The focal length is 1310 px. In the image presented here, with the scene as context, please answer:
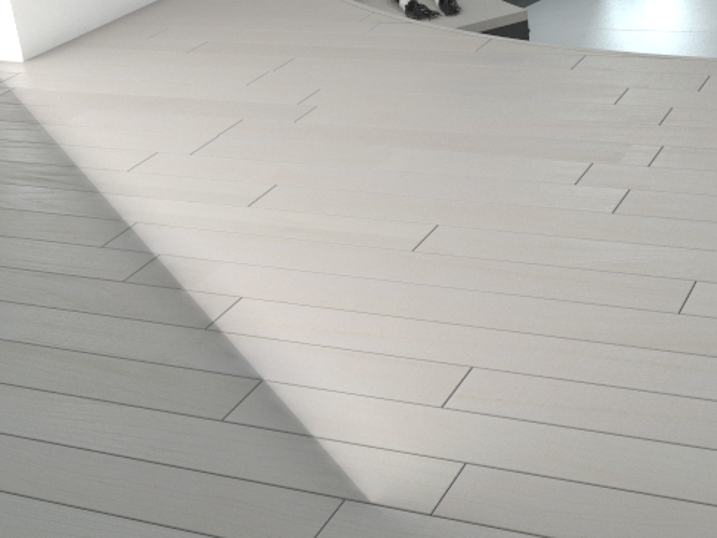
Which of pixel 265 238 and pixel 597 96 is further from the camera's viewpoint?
pixel 597 96

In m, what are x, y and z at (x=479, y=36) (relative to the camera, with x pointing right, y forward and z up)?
(0.37, 4.00, 0.72)

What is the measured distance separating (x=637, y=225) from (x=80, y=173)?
1.43m

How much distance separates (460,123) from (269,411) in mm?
1347

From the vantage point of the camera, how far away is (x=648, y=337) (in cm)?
223

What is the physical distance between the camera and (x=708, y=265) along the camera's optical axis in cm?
244

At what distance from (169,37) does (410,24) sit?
2.68ft

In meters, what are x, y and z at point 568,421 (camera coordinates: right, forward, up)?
(0.33, 2.03, -0.24)

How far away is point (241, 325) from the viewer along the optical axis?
8.08ft

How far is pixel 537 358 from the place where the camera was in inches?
87.3

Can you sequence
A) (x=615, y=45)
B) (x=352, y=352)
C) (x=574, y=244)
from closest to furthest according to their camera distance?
(x=352, y=352)
(x=574, y=244)
(x=615, y=45)

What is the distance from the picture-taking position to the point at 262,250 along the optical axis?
275 cm

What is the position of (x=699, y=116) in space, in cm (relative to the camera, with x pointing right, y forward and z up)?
(84, 316, 38)

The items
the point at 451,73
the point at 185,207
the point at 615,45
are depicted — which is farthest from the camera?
the point at 615,45

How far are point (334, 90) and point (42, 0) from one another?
1.25m

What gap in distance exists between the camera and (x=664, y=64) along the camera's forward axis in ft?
11.7

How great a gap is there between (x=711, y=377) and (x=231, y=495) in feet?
2.56

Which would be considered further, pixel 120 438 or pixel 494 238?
pixel 494 238

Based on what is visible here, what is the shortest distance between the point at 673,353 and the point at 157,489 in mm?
862

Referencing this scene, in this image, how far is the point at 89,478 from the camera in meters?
2.07

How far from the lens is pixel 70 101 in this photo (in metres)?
3.86

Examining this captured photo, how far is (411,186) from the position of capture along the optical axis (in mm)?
2971

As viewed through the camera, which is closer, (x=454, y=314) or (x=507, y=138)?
(x=454, y=314)
